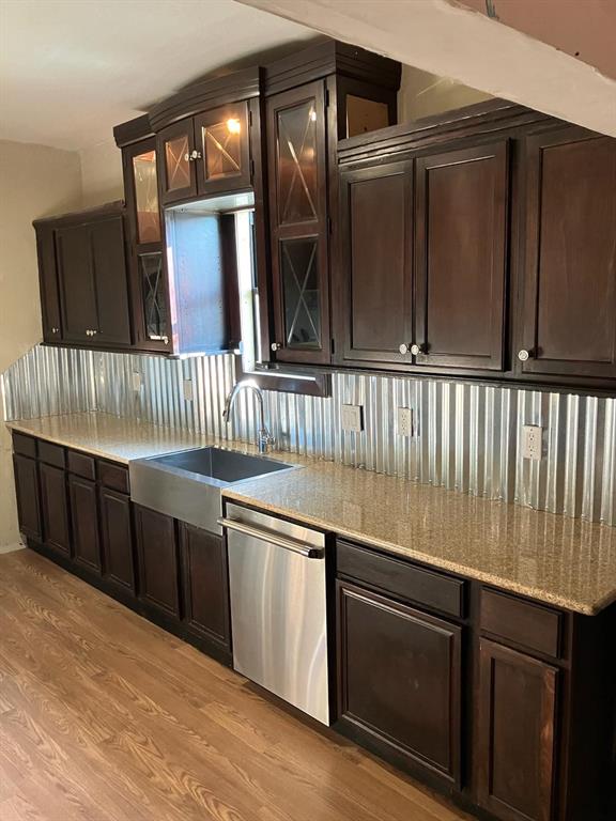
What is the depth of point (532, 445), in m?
2.387
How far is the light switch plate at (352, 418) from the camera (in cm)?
304.1
